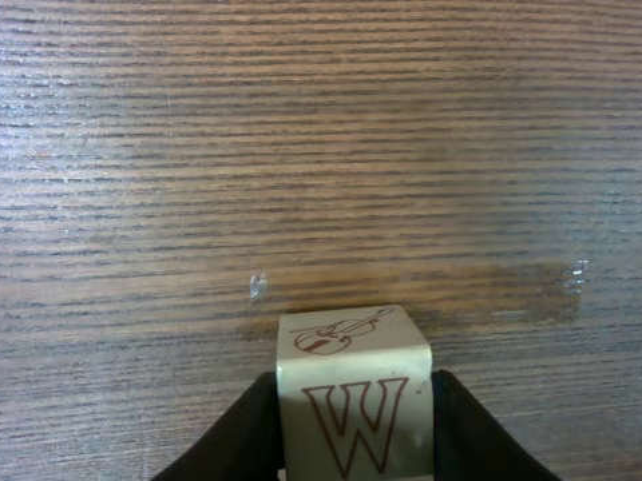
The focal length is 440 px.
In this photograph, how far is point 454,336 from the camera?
0.379 feet

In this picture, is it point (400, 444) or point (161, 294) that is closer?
point (400, 444)

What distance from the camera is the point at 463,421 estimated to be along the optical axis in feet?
0.22

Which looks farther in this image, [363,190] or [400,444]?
[363,190]

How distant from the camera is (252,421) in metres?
0.07

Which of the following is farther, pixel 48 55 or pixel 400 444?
pixel 48 55

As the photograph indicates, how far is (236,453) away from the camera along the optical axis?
0.06 m

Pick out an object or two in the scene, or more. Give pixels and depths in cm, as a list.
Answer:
- white wooden cube (356,406): 8.1 cm

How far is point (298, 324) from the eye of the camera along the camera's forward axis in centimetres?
10.2

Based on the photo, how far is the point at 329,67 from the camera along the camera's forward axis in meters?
0.10

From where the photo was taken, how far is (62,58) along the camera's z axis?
102mm

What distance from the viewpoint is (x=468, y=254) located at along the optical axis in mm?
112

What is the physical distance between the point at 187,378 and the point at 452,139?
91 millimetres

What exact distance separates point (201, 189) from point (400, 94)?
54mm

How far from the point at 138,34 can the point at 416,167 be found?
7.2cm

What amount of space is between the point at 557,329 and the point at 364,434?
0.07 metres

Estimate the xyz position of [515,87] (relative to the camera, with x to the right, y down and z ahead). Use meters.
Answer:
(0.050, -0.039, 0.107)

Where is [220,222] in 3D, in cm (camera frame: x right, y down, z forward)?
(-2.4, -0.4, 10.9)
